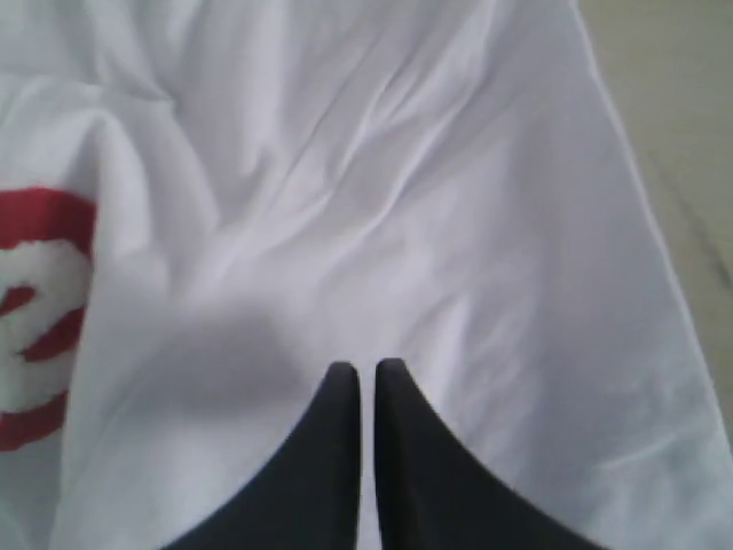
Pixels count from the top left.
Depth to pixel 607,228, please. 14.8 cm
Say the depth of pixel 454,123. 15.1 cm
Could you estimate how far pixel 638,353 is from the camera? 15.0 cm
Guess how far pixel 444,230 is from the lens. 15.4 cm
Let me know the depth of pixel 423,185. 15.4 cm
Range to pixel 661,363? 14.8 cm
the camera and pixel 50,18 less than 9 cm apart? no
